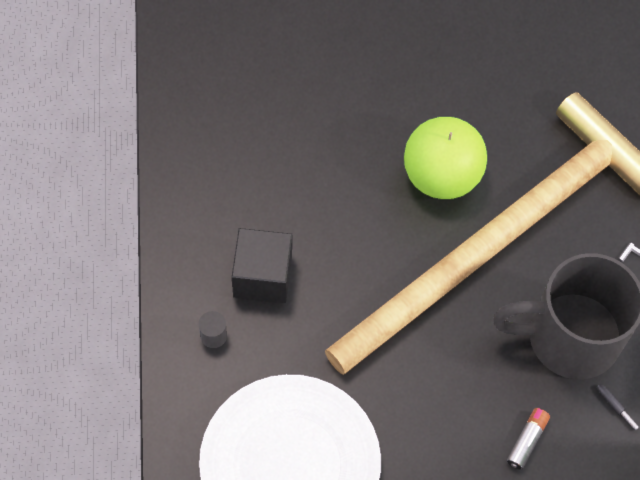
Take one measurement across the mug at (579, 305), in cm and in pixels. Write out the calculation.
True size ≈ 10.5 cm
Opposite edges: (538, 358), (615, 260)
Size in pixels = √((615 − 538)² + (358 − 260)²) = 125 px
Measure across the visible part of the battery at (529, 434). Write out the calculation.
True size ≈ 5.2 cm
Opposite edges: (513, 466), (543, 410)
Size in pixels = √((543 − 513)² + (466 − 410)²) = 64 px
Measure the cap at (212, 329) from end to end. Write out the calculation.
True size ≈ 3.0 cm
Opposite edges: (210, 311), (215, 347)
Size in pixels = √((215 − 210)² + (347 − 311)²) = 36 px
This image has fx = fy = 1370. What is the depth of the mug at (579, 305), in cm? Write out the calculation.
Distance from the camera = focal length × true size / size in pixels = 1370 × 10.5 / 125 = 115.1 cm
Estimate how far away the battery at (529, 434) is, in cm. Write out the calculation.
Distance from the camera = focal length × true size / size in pixels = 1370 × 5.2 / 64 = 111.3 cm
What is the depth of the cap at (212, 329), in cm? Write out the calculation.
Distance from the camera = focal length × true size / size in pixels = 1370 × 3.0 / 36 = 114.2 cm
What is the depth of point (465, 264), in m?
1.135
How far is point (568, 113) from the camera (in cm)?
120.2
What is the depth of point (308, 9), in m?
1.268
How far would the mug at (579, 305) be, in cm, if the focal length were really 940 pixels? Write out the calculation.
Distance from the camera = focal length × true size / size in pixels = 940 × 10.5 / 125 = 79.0 cm
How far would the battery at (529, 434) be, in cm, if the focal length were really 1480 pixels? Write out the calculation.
Distance from the camera = focal length × true size / size in pixels = 1480 × 5.2 / 64 = 120.2 cm
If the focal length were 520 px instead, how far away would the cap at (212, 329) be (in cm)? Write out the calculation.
Distance from the camera = focal length × true size / size in pixels = 520 × 3.0 / 36 = 43.3 cm
